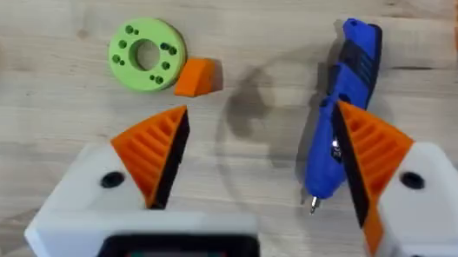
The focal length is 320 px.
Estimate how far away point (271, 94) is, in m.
0.388
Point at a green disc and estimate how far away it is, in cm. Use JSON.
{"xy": [140, 30], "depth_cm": 37.2}
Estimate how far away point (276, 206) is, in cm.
39.6
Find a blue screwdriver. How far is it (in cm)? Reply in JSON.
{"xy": [355, 71], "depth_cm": 34.4}
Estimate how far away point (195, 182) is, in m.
0.400
